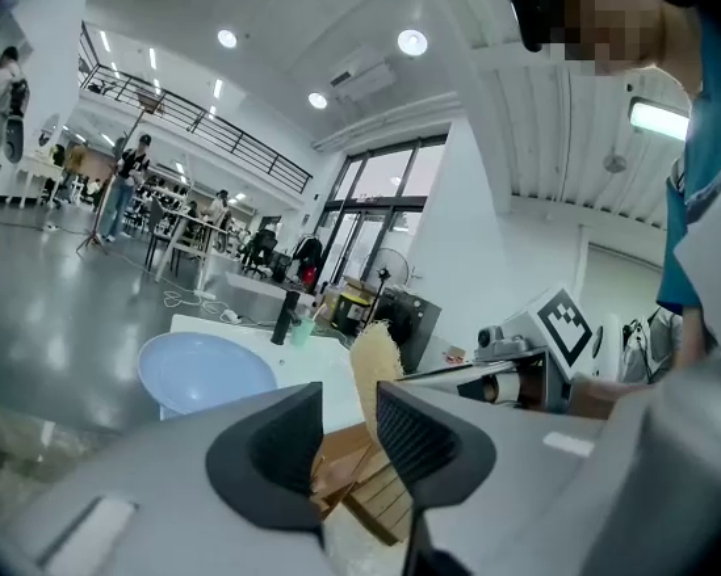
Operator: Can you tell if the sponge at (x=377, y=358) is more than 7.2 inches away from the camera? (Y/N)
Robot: N.
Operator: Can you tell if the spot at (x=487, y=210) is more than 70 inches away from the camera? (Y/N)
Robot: Y.
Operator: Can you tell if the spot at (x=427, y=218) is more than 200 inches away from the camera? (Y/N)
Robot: N.
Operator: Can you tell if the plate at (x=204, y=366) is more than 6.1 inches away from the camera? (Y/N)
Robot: Y.
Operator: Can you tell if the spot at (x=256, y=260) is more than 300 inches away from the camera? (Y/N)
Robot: N.
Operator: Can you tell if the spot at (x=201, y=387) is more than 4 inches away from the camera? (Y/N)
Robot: Y.
